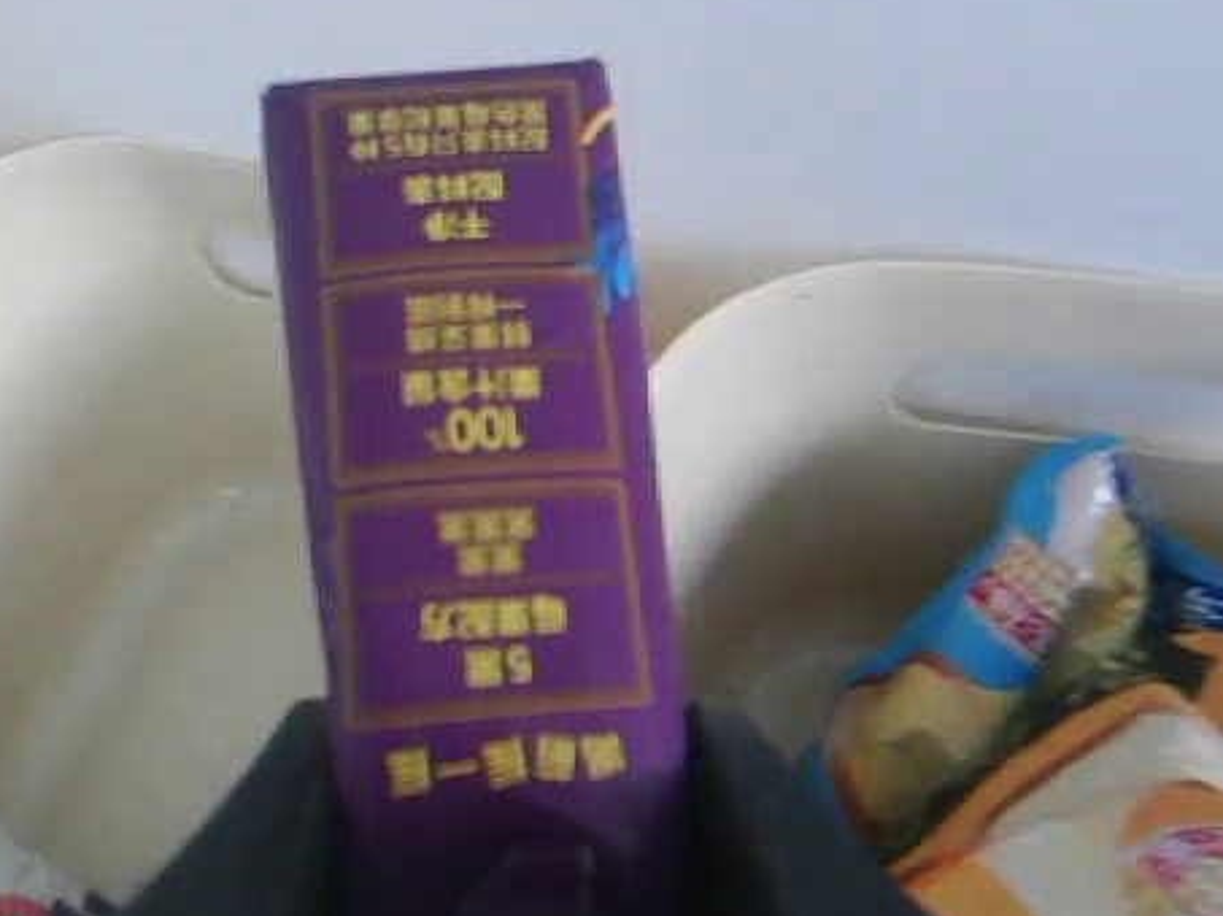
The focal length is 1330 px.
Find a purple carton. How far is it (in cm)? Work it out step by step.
Location: (452, 222)
Edge pixels: (317, 580), (662, 556)
Size in the image = sqrt((662 - 317)^2 + (580 - 556)^2) = 346 px
Actual size ≈ 2.6 cm
Depth = focal length * actual size / size in the image = 1330 * 2.6 / 346 = 10.0 cm
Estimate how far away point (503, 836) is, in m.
0.093
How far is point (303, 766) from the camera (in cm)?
9.8
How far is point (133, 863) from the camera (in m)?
0.360
